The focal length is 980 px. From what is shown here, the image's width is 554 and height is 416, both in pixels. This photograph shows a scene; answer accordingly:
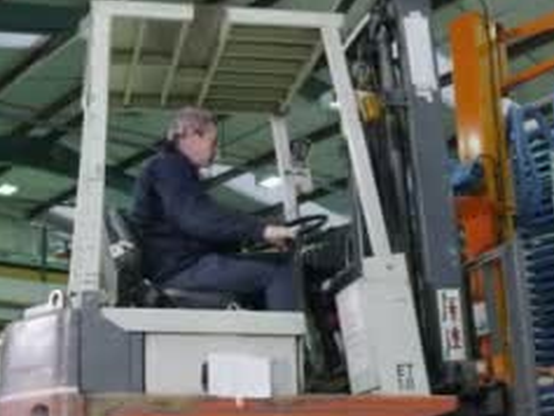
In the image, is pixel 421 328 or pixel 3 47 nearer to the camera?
pixel 421 328

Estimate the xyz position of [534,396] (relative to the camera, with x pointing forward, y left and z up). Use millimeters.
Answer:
(4286, -1110, -817)

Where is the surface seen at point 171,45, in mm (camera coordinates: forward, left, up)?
(4780, 510, 779)

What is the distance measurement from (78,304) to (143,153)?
13.0m

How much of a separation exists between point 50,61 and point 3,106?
2352 millimetres

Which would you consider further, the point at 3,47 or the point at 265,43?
the point at 3,47

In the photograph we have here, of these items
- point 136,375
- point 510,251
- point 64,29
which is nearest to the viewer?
point 136,375

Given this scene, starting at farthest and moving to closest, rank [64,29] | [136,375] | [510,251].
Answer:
[64,29] → [510,251] → [136,375]

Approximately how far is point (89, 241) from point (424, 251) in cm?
151

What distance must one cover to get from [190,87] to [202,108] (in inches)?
7.7

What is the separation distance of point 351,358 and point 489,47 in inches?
83.3

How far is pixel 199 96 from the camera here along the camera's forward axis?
507 cm

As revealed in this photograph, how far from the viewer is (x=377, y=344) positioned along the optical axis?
13.4 ft

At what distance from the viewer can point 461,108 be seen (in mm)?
5339

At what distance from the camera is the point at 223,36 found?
182 inches

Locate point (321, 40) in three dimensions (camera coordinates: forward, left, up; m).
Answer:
(4.69, -0.20, 0.78)

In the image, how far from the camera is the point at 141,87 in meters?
5.01

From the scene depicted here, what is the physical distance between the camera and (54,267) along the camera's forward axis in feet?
43.9

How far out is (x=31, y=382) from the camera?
156 inches

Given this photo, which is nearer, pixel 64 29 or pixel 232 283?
pixel 232 283

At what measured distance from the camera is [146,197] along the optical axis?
4.39 meters

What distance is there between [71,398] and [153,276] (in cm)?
83

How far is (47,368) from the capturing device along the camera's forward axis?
12.6ft
